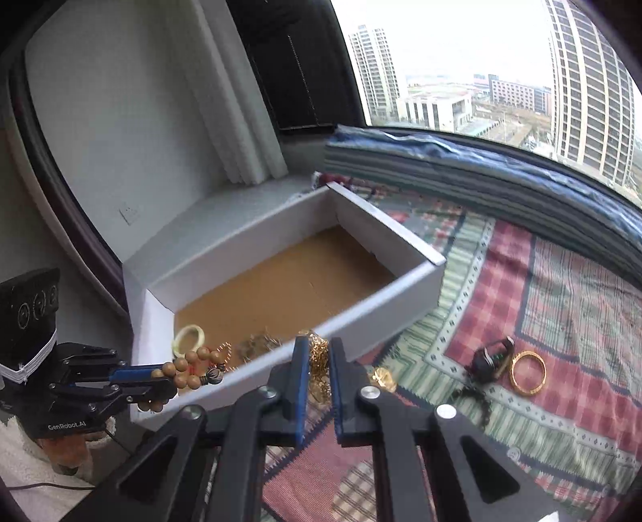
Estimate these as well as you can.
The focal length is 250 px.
(1) distance from camera to point x=137, y=333?
Solution: 33.5cm, roughly.
(2) Need depth of point x=405, y=341 from the camera.
Solution: Depth: 32.6cm.
(3) depth from camera for point x=213, y=314
Solution: It's 45.8cm away.
(4) is point x=377, y=109 behind point x=216, y=174 depth-wise
(Y/N)
Solution: N
